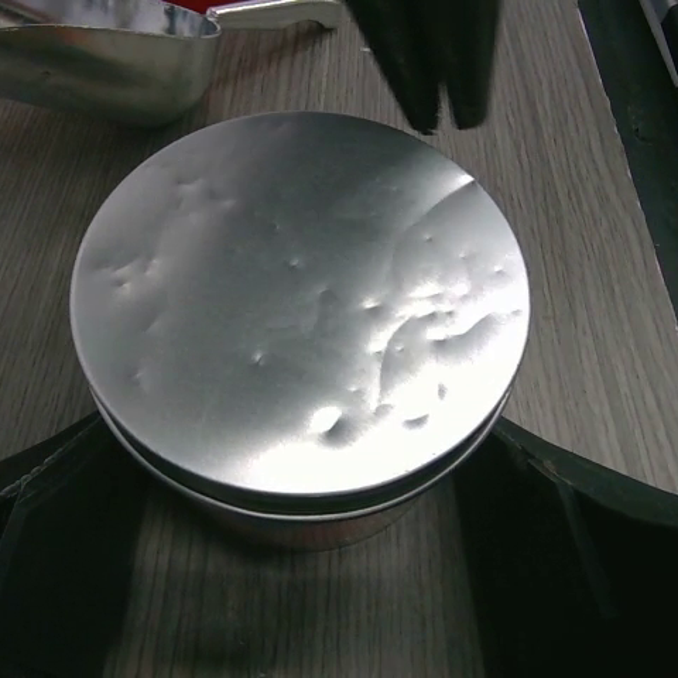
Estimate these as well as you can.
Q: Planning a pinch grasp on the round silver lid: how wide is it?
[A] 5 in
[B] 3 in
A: B
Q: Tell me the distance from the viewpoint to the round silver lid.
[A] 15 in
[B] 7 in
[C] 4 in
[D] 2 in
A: C
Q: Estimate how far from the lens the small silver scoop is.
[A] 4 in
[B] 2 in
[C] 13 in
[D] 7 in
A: D
